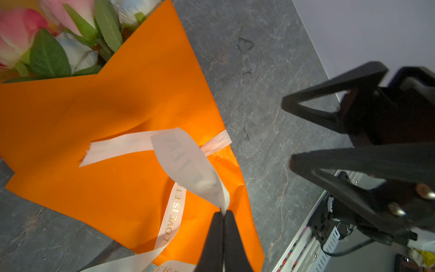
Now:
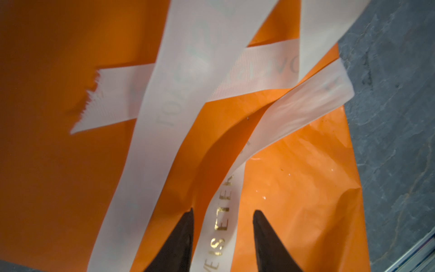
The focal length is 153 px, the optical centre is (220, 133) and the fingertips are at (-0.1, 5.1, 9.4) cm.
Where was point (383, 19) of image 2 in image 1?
[248, 114]
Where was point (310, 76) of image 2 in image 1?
[213, 137]
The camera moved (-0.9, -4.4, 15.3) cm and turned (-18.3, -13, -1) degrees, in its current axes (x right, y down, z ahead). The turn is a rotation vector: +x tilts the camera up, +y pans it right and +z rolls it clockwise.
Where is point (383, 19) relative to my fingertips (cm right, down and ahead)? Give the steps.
Same point in image 1: (248, 114)
Lens distortion: small
Corrected for the turn = (248, 114) rotated by (18.3, 13, 1) degrees = (292, 57)
Disparity in x = 292 − 383 = -91 px
Pixels from centre = 292 − 220 = 72 px
Depth = (focal length × move right − pixels from centre × move ahead) / disparity = (153 × (-0.9) − 72 × 15.3) / (-91) = (-137.7 − 1101.6) / (-91) = -1239.3 / (-91) = 13.6 cm
Right of the camera ≈ 14.5 cm
Down from the camera ≈ -9.5 cm
From the fingertips = (right, down, depth) − fingertips = (14.5, -9.5, 13.6) − (-0.1, 5.1, 9.4) = (14.6, -14.6, 4.2) cm
Is that point where the fingertips would close? no
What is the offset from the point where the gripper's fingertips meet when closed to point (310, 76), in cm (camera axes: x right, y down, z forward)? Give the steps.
Same point in image 1: (213, 137)
Lens distortion: small
Corrected for the turn = (213, 137) rotated by (18.3, 13, 1) degrees = (249, 86)
Disparity in x = 249 − 310 = -61 px
Pixels from centre = 249 − 220 = 29 px
Depth = (focal length × move right − pixels from centre × move ahead) / disparity = (153 × (-0.9) − 29 × 15.3) / (-61) = (-137.7 − 443.7) / (-61) = -581.4 / (-61) = 9.5 cm
Right of the camera ≈ 5.7 cm
Down from the camera ≈ -3.3 cm
From the fingertips = (right, down, depth) − fingertips = (5.7, -3.3, 9.5) − (-0.1, 5.1, 9.4) = (5.8, -8.4, 0.1) cm
Is that point where the fingertips would close? no
